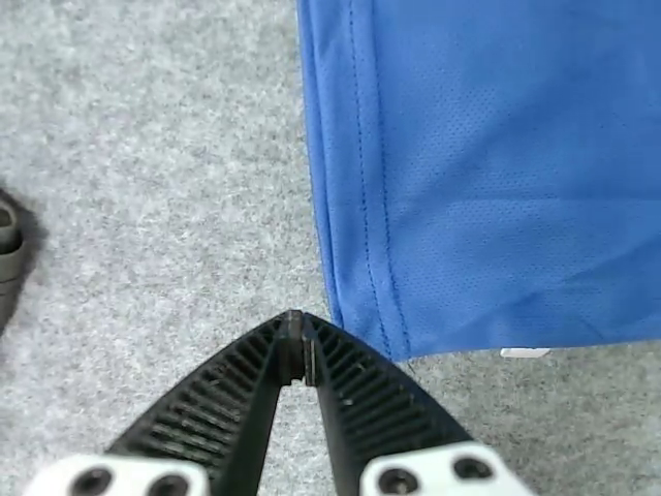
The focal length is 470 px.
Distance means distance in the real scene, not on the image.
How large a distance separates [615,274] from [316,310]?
102 millimetres

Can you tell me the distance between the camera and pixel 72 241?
0.160m

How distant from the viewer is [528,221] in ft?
0.510

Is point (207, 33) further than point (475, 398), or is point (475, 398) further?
point (475, 398)

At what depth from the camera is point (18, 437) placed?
181mm

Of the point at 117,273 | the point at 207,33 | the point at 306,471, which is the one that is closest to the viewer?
the point at 207,33

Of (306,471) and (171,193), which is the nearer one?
(171,193)

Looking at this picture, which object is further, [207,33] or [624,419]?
[624,419]

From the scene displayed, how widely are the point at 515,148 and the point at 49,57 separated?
14.7cm

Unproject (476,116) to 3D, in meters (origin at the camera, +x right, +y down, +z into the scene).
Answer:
(0.048, -0.039, 0.146)

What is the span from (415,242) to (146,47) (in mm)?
104

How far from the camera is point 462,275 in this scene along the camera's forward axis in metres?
0.158

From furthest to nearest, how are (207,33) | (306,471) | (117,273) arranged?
(306,471) > (117,273) > (207,33)

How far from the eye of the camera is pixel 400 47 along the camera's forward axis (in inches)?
5.56

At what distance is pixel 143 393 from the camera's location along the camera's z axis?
0.175 m

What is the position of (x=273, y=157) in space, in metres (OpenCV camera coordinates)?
(-0.015, -0.028, 0.151)

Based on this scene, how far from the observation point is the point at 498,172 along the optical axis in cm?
15.1

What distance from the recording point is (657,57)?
142 millimetres

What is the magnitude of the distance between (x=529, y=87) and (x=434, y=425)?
0.356 ft

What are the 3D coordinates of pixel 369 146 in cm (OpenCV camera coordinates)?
(1.6, -3.1, 14.8)

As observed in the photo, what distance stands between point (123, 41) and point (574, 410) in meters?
0.200

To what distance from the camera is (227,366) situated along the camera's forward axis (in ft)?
0.329

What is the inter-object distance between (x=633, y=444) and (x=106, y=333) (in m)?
0.202
